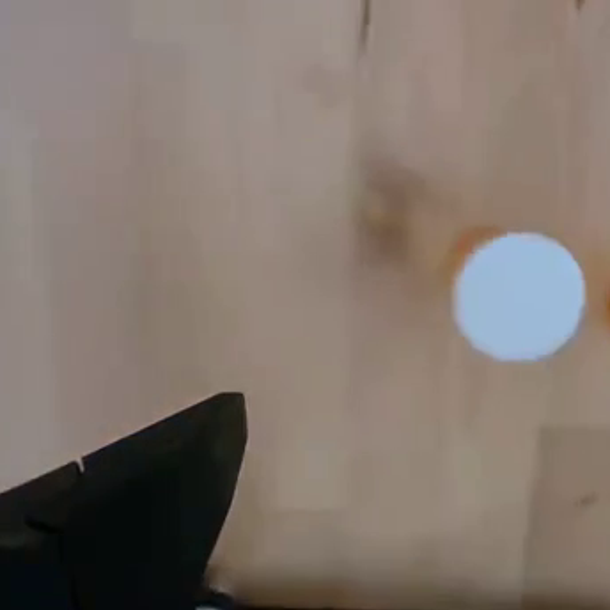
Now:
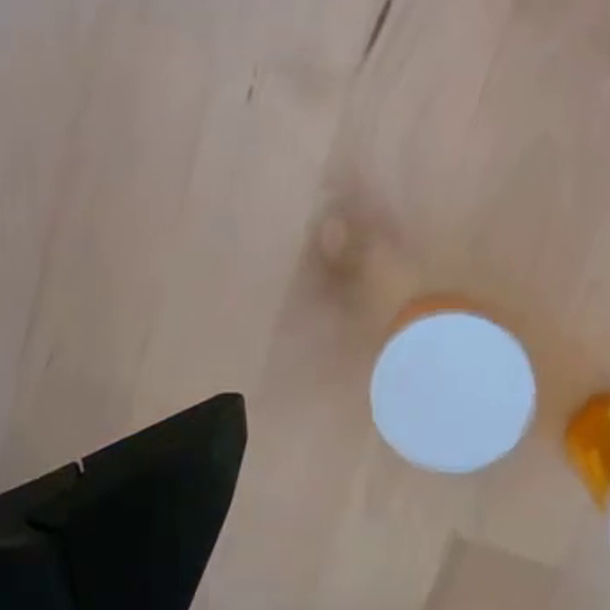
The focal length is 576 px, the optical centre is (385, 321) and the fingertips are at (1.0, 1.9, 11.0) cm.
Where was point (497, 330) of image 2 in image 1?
[542, 240]
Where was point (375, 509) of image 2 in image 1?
[470, 422]
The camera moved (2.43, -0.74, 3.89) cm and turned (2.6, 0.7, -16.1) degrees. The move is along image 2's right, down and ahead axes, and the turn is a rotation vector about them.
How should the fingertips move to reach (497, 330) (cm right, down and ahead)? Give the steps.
Match in image 1: (542, 240)
Lens distortion: small
Without the rotation = (542, 240) rotated by (-2.6, -0.7, 16.1) degrees = (547, 312)
Shift in x = 547 - 497 = 50 px
Pixels from centre = 547 - 385 = 162 px
Depth = (focal length · move right - pixels from centre · move ahead) / shift = (576 · 2.43 - 162 · 3.89) / 50 = (1399.68 - 630.18) / 50 = 769.5 / 50 = 15.4 cm
Right of the camera = (x - centre x) · depth / focal length = (497 - 385) · 15.4 / 576 = 3.0 cm
Down from the camera = (y - centre y) · depth / focal length = (330 - 321) · 15.4 / 576 = 0.2 cm
Offset = (right, down, depth) - fingertips = (3.0, 0.2, 15.4) - (1.0, 1.9, 11.0) = (2.0, -1.7, 4.4) cm
Between the fingers? no
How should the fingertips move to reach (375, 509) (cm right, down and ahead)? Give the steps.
Match in image 1: (470, 422)
Lens distortion: small
Without the rotation = (470, 422) rotated by (-2.6, -0.7, 16.1) degrees = (428, 468)
Shift in x = 428 - 375 = 53 px
Pixels from centre = 428 - 385 = 43 px
Depth = (focal length · move right - pixels from centre · move ahead) / shift = (576 · 2.43 - 43 · 3.89) / 53 = (1399.68 - 167.27) / 53 = 1232.41 / 53 = 23.3 cm
Right of the camera = (x - centre x) · depth / focal length = (375 - 385) · 23.3 / 576 = -0.4 cm
Down from the camera = (y - centre y) · depth / focal length = (509 - 321) · 23.3 / 576 = 7.6 cm
Offset = (right, down, depth) - fingertips = (-0.4, 7.6, 23.3) - (1.0, 1.9, 11.0) = (-1.4, 5.7, 12.3) cm
Between the fingers? no
